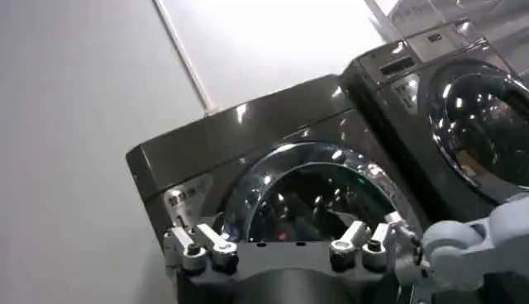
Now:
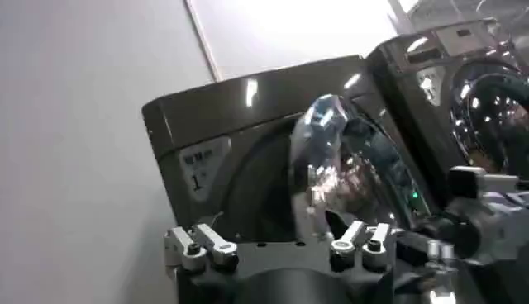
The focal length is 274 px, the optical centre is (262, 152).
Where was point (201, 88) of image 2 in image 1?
[181, 129]
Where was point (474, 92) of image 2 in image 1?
[452, 95]
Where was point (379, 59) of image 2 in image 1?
[354, 74]
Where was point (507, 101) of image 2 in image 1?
[489, 97]
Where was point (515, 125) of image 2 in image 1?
[499, 119]
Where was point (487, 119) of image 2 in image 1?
[472, 116]
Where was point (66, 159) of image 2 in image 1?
[68, 200]
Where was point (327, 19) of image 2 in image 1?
[309, 31]
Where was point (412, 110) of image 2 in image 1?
[390, 121]
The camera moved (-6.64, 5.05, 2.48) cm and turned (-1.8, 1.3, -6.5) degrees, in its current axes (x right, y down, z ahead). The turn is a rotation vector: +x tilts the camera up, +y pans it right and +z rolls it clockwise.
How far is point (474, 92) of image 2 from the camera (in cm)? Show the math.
Match in image 1: (452, 95)
Lens distortion: small
With the camera's turn undone = (452, 95) rotated by (1.8, -1.3, 6.5) degrees = (450, 108)
Shift in x = 450 - 474 = -24 px
Pixels from centre = 450 - 262 = 188 px
Depth = (focal length * move right - pixels from centre * move ahead) / shift = (274 * (-6.64) - 188 * 2.48) / (-24) = (-1819.36 - 466.24) / (-24) = -2285.6 / (-24) = 95.2 cm
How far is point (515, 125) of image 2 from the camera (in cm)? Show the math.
Match in image 1: (499, 119)
Lens distortion: small
With the camera's turn undone = (499, 119) rotated by (1.8, -1.3, 6.5) degrees = (492, 137)
Shift in x = 492 - 515 = -23 px
Pixels from centre = 492 - 262 = 230 px
Depth = (focal length * move right - pixels from centre * move ahead) / shift = (274 * (-6.64) - 230 * 2.48) / (-23) = (-1819.36 - 570.4) / (-23) = -2389.76 / (-23) = 103.9 cm
